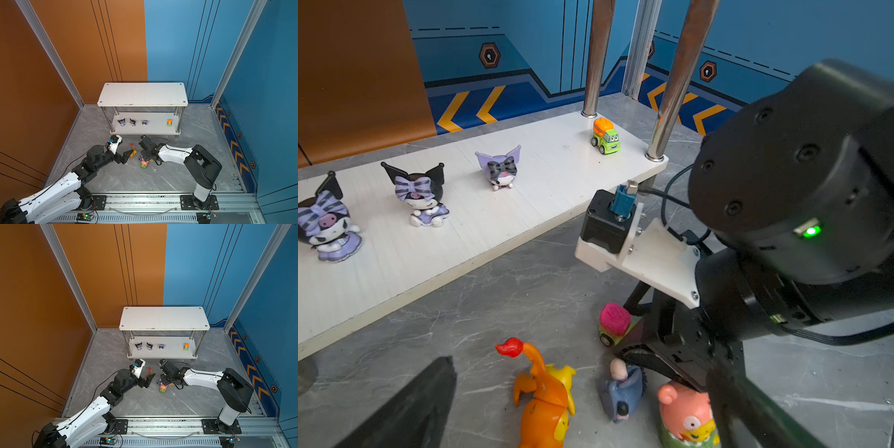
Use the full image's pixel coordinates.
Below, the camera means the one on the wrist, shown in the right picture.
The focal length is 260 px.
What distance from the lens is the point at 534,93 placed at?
63.6 centimetres

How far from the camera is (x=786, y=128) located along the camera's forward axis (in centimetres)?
10.2

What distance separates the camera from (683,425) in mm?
202

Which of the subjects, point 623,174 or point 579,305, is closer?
point 579,305

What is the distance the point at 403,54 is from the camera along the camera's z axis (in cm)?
41.7

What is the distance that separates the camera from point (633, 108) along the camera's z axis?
723mm

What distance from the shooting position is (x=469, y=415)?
216 mm

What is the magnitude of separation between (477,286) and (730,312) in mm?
254

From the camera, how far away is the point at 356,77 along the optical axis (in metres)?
0.390

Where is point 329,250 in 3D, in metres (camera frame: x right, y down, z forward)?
(-0.222, 0.021, 0.204)

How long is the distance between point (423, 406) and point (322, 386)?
9.48 inches

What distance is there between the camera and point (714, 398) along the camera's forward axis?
9.4 cm

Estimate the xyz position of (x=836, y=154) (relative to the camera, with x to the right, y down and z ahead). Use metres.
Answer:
(0.075, -0.020, 0.086)

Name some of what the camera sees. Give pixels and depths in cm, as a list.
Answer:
- black-purple eared heads [420, 195]: 23.2 cm
- orange-topped green block [604, 135]: 39.3 cm

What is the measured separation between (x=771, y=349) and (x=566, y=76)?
670mm

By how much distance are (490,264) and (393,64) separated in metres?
0.373

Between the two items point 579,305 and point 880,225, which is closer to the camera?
point 880,225

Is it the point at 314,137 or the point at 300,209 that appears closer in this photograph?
the point at 300,209
